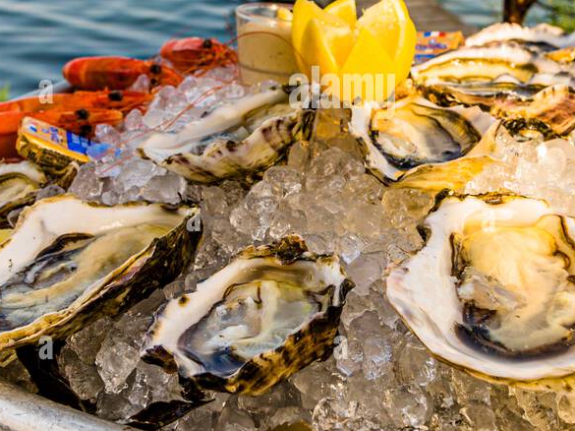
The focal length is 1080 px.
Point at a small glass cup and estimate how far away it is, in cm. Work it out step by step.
Position in the image: (264, 42)
Endpoints: (263, 1), (266, 80)
Apparent size = sqrt((266 - 263)**2 + (80 - 1)**2) = 79 px
Actual size ~ 4.0 cm
Depth = focal length * actual size / apparent size = 1080 * 4.0 / 79 = 54.7 cm
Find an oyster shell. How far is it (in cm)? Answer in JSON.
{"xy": [47, 274], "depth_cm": 41.3}
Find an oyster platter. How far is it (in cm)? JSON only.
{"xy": [366, 238], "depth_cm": 42.4}
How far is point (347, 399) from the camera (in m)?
0.362
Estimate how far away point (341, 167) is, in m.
0.444
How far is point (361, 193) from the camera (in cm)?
43.4
